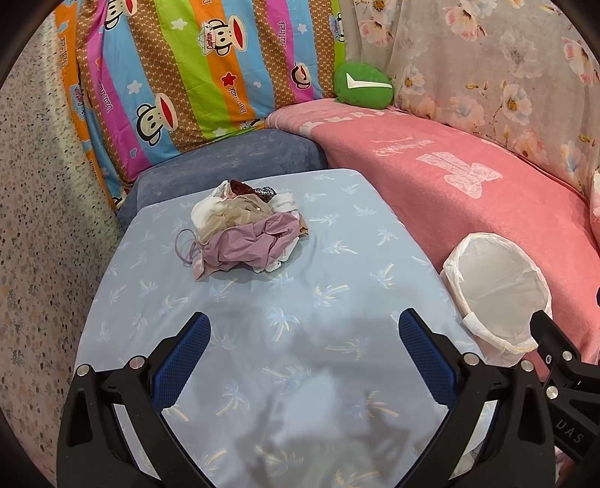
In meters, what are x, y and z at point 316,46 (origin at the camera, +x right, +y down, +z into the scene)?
(0.058, -1.056, 0.889)

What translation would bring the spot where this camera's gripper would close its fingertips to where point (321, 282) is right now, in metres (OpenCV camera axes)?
(0.025, 0.021, 0.214)

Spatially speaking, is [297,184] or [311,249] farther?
[297,184]

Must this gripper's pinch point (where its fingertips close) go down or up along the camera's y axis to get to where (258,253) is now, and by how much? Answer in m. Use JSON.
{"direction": "up", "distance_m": 0.023}

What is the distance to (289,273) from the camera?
14.32 inches

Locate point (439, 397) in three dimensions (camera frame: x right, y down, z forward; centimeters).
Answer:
(5.1, 5.8, 6.2)

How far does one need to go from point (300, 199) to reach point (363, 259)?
0.219 metres

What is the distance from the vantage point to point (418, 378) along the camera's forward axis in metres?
0.223

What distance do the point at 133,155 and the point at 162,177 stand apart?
24.3cm

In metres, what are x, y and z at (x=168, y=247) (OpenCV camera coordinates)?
(-0.293, 0.004, 0.434)

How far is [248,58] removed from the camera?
75.8cm

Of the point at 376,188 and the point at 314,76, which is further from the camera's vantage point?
the point at 314,76

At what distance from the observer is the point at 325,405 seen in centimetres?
21.6

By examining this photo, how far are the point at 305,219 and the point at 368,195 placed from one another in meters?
0.171

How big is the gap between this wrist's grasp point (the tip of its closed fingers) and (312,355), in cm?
16.7

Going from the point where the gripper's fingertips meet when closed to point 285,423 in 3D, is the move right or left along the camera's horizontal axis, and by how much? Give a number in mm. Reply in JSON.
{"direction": "left", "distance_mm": 21}

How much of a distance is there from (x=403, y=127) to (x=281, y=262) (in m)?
0.804

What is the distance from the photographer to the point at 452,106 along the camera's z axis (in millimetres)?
809

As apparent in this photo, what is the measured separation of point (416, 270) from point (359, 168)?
437mm

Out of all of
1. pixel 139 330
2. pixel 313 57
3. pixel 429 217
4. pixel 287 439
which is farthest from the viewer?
pixel 313 57

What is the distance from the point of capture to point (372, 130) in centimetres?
76.0

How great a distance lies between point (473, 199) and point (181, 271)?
2.071 feet

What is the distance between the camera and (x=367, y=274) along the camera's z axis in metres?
0.350

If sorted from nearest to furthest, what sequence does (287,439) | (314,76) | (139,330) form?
(287,439) → (139,330) → (314,76)

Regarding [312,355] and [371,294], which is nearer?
[312,355]

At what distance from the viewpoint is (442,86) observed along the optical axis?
774 millimetres

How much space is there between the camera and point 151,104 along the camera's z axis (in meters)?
0.656
